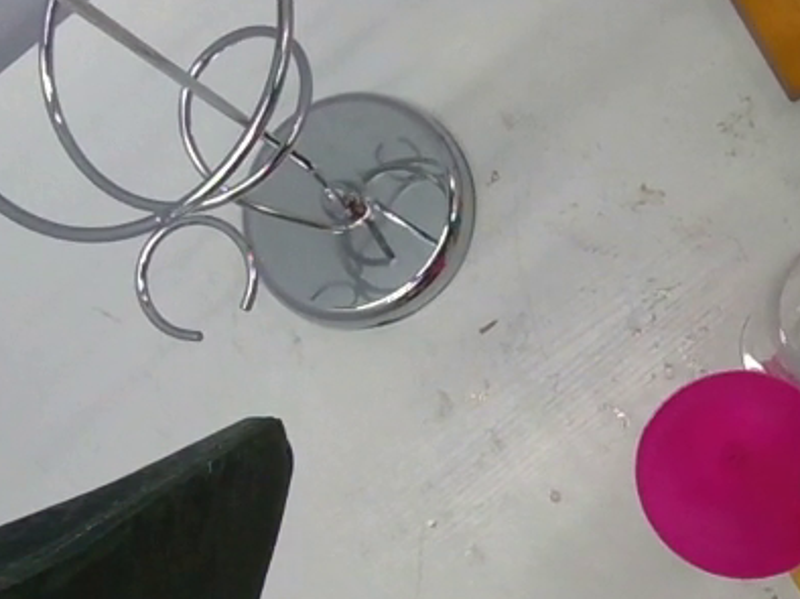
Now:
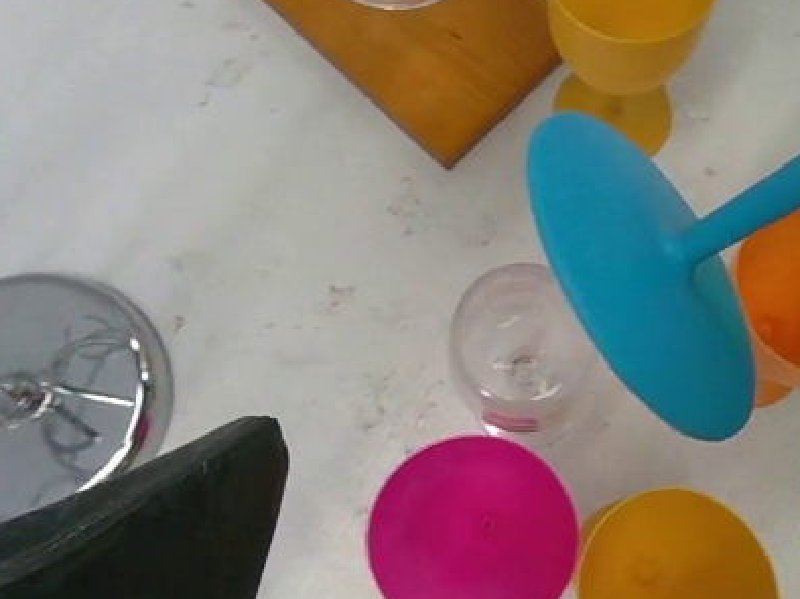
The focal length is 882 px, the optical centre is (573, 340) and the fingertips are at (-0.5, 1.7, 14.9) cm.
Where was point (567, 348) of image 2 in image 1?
out of view
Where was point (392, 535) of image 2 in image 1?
[657, 441]
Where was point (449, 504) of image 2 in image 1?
[710, 430]
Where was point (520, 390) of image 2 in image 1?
out of view
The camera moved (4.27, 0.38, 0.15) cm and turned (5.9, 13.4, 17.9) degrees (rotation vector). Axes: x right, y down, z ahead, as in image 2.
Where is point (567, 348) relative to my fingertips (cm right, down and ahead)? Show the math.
In image 1: out of view, so can't triangulate
Depth ~ 35.7 cm
Right of the camera = (x - centre x) * depth / focal length = (567 - 573) * 35.7 / 882 = -0.2 cm
Down from the camera = (y - centre y) * depth / focal length = (348 - 340) * 35.7 / 882 = 0.3 cm
Offset = (right, down, depth) - fingertips = (-0.2, 0.3, 35.7) - (-0.5, 1.7, 14.9) = (0.3, -1.4, 20.8) cm
Between the fingers? no
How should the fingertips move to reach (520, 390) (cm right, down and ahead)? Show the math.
In image 1: out of view, so can't triangulate
Depth ~ 35.1 cm
Right of the camera = (x - centre x) * depth / focal length = (520 - 573) * 35.1 / 882 = -2.1 cm
Down from the camera = (y - centre y) * depth / focal length = (390 - 340) * 35.1 / 882 = 2.0 cm
Offset = (right, down, depth) - fingertips = (-2.1, 2.0, 35.1) - (-0.5, 1.7, 14.9) = (-1.6, 0.3, 20.2) cm
Between the fingers? no
